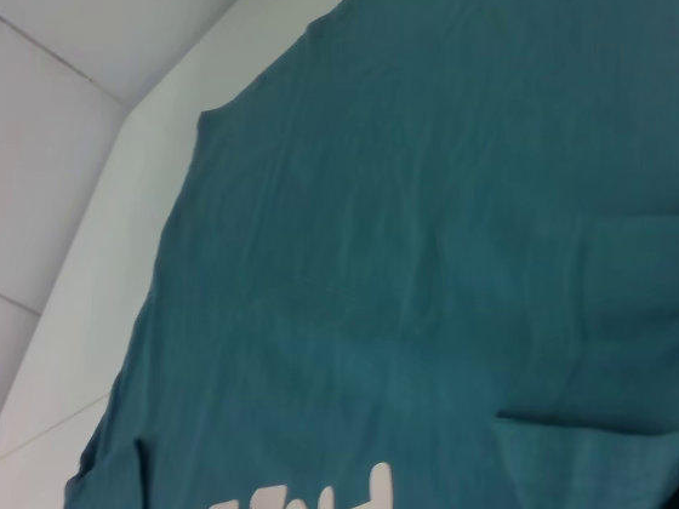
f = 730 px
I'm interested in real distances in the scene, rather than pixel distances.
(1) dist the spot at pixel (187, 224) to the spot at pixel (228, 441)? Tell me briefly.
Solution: About 30.8 cm, straight-line.
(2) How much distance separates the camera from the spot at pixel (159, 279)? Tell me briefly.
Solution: That's 68.3 cm.
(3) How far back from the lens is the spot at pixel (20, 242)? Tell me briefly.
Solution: About 102.6 cm.
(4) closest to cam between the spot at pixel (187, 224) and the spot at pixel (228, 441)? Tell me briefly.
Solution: The spot at pixel (228, 441) is closer to the camera.
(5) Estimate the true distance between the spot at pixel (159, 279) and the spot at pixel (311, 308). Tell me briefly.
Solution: approx 28.1 cm
